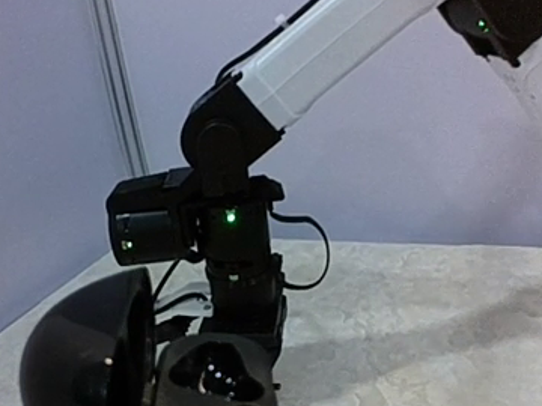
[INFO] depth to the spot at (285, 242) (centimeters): 79.7
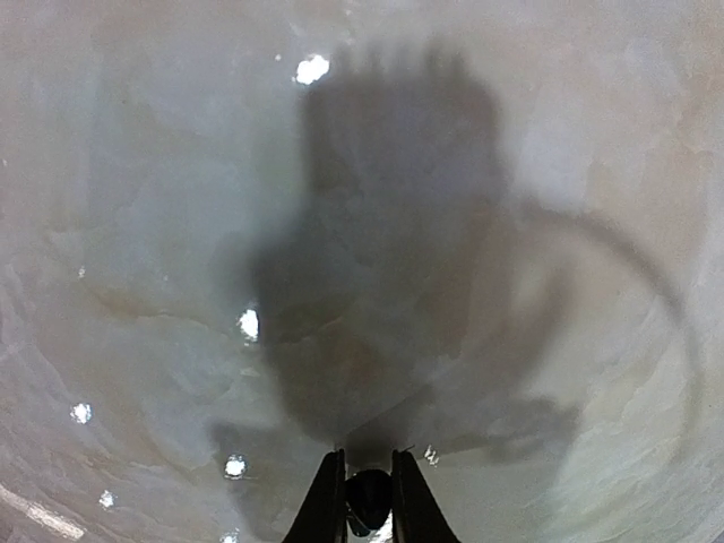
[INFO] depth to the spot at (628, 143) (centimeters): 6.8
